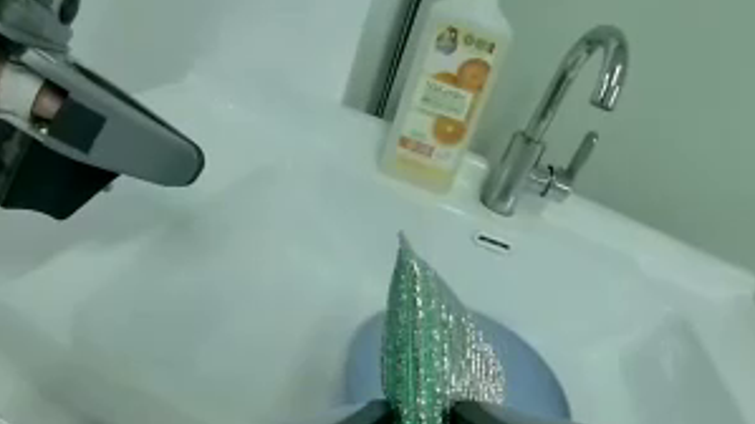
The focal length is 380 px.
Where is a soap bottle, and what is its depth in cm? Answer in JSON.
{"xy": [463, 39], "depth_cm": 38.2}
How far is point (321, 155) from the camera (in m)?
0.472
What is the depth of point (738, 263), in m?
0.677
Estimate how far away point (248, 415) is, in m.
0.299
